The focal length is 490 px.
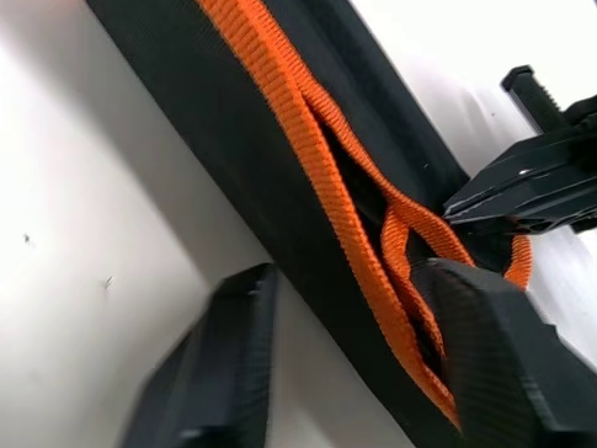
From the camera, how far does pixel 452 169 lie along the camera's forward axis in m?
0.183

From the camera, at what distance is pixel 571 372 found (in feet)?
0.203

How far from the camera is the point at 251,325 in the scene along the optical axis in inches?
2.85

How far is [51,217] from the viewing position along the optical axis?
104 millimetres

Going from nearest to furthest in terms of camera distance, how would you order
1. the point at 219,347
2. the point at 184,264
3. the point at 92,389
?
the point at 219,347, the point at 92,389, the point at 184,264

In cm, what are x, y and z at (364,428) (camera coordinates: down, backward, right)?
(5.4, -12.6, 1.7)

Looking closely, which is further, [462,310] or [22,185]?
[22,185]

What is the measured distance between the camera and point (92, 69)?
12.5 cm

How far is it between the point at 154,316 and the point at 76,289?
0.017 m

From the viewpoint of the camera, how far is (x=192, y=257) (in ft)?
0.389

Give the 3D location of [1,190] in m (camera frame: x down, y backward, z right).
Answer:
(-0.007, -0.100, -0.060)

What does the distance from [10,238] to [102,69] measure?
52mm

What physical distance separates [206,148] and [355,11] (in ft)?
0.287

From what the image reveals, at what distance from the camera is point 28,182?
10.4 centimetres

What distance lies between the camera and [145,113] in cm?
12.7

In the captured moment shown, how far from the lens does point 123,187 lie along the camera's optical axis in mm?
116

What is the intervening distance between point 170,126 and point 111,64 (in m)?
0.022

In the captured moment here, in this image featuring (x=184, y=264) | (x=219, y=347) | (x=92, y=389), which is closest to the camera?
(x=219, y=347)

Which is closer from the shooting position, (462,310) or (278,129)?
(462,310)

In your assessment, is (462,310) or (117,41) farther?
(117,41)

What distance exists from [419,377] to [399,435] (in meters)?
0.032

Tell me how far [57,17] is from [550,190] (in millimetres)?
165

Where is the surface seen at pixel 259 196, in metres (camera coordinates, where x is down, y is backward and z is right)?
(-0.007, -0.120, -0.010)
